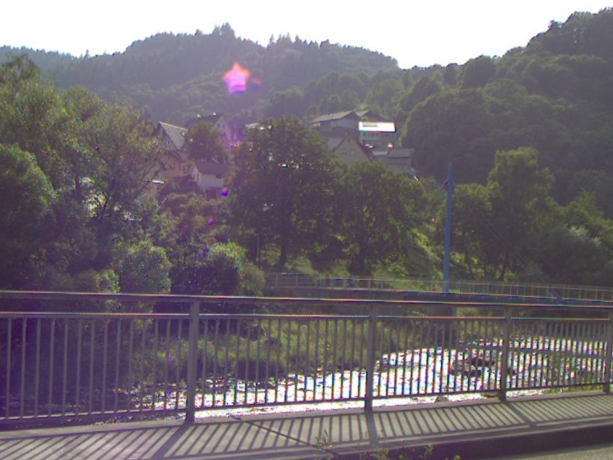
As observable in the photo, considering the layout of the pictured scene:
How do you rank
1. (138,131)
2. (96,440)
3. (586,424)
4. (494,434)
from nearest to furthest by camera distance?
(96,440), (494,434), (586,424), (138,131)

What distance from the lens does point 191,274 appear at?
194 ft

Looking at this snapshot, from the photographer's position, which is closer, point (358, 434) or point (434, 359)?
point (358, 434)

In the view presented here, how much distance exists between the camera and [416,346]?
32.3ft

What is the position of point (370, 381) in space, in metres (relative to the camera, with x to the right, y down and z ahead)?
(0.70, 1.66, 9.27)

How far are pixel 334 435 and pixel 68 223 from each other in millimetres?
36515

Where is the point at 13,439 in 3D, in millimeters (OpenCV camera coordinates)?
(-2360, 1619, 6187)

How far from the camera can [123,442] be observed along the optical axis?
6416 mm

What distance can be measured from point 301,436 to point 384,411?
1.61 metres

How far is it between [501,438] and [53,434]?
4508mm

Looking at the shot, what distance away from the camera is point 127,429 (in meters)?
6.80

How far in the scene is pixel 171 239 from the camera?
201ft

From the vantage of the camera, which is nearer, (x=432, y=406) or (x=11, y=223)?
(x=432, y=406)

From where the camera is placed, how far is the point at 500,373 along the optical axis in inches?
423

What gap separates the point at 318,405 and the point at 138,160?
4252cm

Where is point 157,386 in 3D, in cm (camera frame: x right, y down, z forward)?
(-139, 140, 739)

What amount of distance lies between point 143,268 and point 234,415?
37.7 m

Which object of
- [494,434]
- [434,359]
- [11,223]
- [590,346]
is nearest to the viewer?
[494,434]

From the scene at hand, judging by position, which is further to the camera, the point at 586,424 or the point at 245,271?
the point at 245,271

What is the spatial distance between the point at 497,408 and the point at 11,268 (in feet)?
125

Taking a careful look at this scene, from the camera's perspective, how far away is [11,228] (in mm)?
43193

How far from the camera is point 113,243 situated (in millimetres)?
46069

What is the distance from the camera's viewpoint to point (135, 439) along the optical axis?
21.5 feet
